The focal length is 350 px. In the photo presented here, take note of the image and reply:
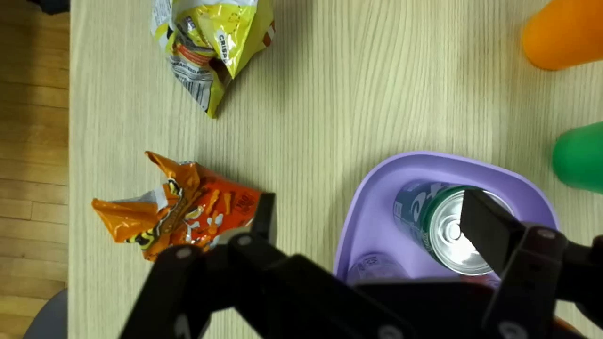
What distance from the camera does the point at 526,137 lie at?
1.069ft

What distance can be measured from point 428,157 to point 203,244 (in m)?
0.210

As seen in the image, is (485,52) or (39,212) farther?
(39,212)

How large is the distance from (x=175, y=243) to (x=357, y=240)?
0.161 m

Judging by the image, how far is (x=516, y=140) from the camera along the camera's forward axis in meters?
0.326

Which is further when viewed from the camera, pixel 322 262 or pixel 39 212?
pixel 39 212

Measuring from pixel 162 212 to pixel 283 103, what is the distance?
0.473 ft

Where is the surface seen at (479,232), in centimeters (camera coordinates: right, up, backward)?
(7.4, -2.7, -14.5)

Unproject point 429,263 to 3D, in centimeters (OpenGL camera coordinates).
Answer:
(11.8, -8.9, -32.6)

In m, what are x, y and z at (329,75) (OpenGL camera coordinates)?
(0.024, 0.089, -0.326)

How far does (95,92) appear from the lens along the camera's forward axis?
1.079 ft

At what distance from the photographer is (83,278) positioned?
0.327m

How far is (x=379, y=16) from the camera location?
0.325 metres

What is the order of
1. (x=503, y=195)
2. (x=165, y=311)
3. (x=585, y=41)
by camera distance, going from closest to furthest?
(x=165, y=311)
(x=585, y=41)
(x=503, y=195)

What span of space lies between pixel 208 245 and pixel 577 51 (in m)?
0.333

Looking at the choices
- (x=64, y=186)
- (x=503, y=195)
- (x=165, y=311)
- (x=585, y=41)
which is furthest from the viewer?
(x=64, y=186)

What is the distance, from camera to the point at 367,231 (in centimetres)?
32.5

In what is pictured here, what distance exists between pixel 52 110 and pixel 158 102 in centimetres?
95.8

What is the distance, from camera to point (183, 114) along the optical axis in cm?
32.7

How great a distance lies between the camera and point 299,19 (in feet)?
1.069

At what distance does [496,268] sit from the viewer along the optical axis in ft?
0.436

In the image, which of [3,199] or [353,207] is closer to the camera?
[353,207]

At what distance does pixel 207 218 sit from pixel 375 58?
0.691 ft
